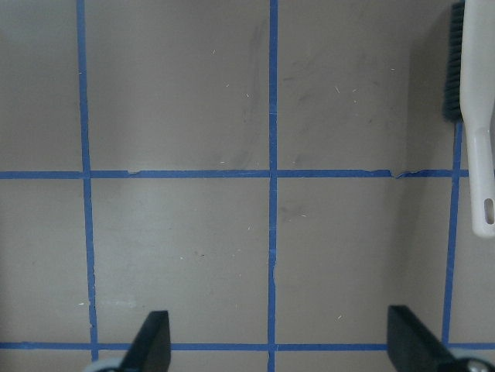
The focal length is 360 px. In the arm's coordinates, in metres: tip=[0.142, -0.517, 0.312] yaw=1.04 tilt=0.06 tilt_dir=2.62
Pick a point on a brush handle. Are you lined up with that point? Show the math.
Brush handle: at (482, 180)
Going straight down, the gripper lands at: (260, 221)
Error right in the image ~ 0.241 m
Error up in the image ~ 0.051 m
Image right, in the arm's axes = (cos(yaw), sin(yaw)) = (cos(1.04), sin(1.04)) = (0.506, 0.862)
Image up, in the arm's axes = (-sin(yaw), cos(yaw)) = (-0.862, 0.506)
Move = error right * image right + error up * image up = 0.241 * (0.506, 0.862) + 0.051 * (-0.862, 0.506) = (0.078, 0.234) m
Target = tip + move = (0.142, -0.517) + (0.078, 0.234) = (0.220, -0.283) m
Distance to move = sqrt(0.078**2 + 0.234**2) = 0.247 m
Lined up (within 0.02 m)? 0.247 >= 0.02, so no
